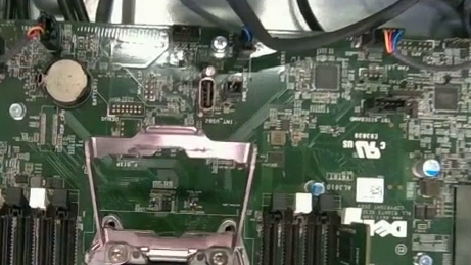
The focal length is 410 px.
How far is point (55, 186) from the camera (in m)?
0.193
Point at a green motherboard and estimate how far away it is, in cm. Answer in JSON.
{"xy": [344, 125], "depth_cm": 19.4}
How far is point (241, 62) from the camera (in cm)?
19.5
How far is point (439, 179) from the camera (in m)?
0.194
